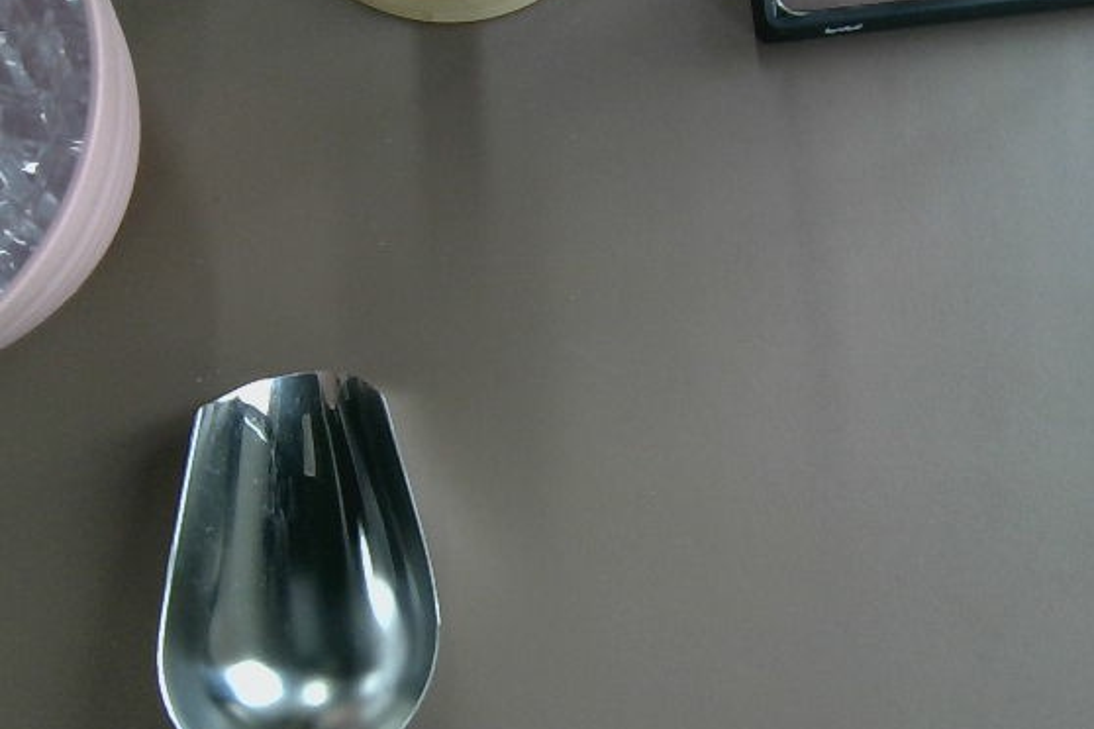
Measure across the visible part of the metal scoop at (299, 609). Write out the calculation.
Actual size: about 9.7 cm
Edge pixels: (166, 592), (438, 628)
Size in pixels = sqrt((438 - 166)^2 + (628 - 592)^2) = 274 px
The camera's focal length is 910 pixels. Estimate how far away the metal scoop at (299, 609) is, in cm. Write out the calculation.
Depth = focal length * actual size / size in pixels = 910 * 9.7 / 274 = 32.2 cm
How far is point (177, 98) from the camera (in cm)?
36.1
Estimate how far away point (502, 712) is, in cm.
35.8
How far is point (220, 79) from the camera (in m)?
0.36
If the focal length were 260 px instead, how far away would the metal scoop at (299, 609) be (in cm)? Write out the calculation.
Depth = focal length * actual size / size in pixels = 260 * 9.7 / 274 = 9.2 cm
